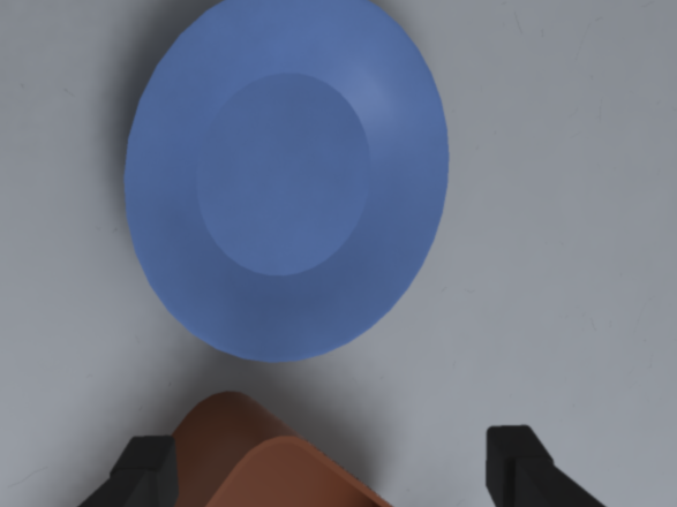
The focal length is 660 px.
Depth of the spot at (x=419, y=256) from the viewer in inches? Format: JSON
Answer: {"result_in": 12.8}
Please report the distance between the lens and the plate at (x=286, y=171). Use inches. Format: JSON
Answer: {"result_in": 11.4}
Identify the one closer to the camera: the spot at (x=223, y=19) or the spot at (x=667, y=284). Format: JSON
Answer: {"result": "spot at (x=223, y=19)"}
